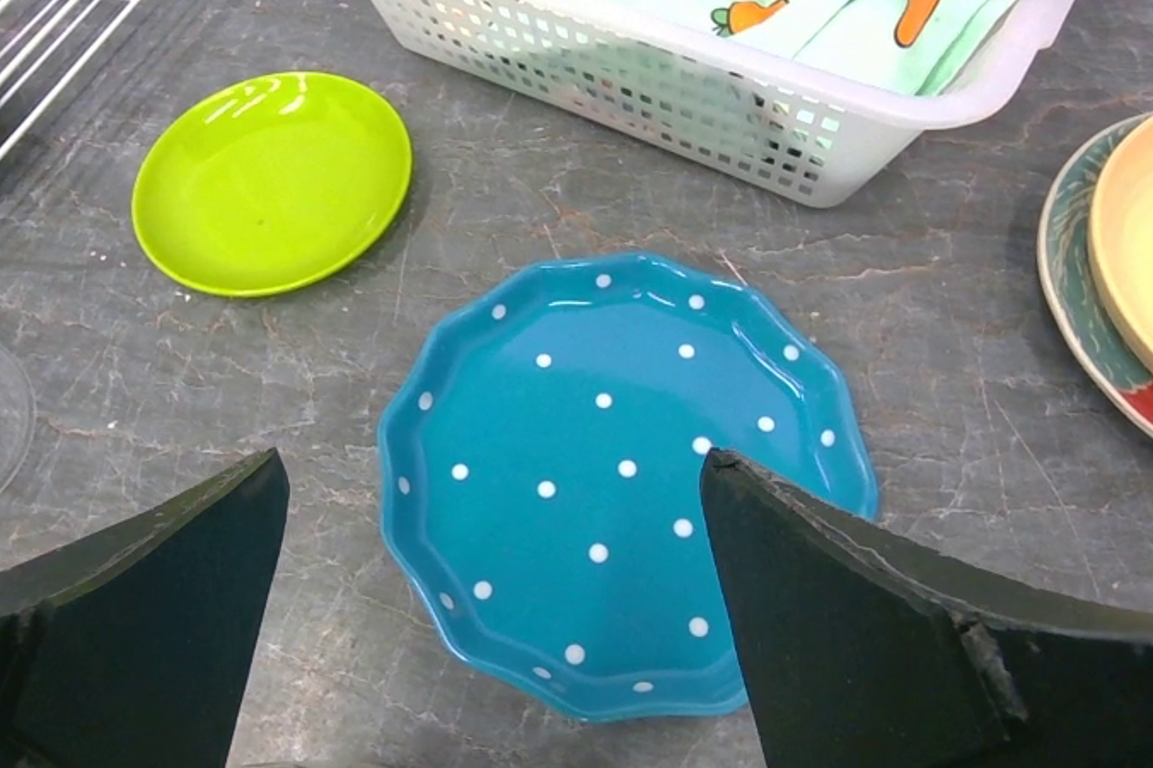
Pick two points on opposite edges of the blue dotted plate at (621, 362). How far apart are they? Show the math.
Actual size ≈ 19.5 cm
Edges: (482, 669), (747, 288)
Size in pixels = √((747 − 482)² + (669 − 288)²) = 464 px
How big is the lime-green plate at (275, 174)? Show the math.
Actual size ≈ 15.0 cm
Edges: (135, 230), (408, 139)
Size in pixels = √((408 − 135)² + (230 − 139)²) = 288 px
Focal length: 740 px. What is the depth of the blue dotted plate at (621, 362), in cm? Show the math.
Distance from the camera = focal length × actual size ÷ size in pixels = 740 × 19.5 ÷ 464 = 31.1 cm
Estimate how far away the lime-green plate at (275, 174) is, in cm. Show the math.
Distance from the camera = focal length × actual size ÷ size in pixels = 740 × 15.0 ÷ 288 = 38.5 cm
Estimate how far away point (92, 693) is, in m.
0.079
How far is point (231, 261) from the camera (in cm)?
38.1
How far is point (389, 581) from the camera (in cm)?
30.7
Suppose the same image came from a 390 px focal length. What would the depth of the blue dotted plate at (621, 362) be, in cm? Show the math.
Distance from the camera = focal length × actual size ÷ size in pixels = 390 × 19.5 ÷ 464 = 16.4 cm
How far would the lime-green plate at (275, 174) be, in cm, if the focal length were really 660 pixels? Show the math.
Distance from the camera = focal length × actual size ÷ size in pixels = 660 × 15.0 ÷ 288 = 34.4 cm
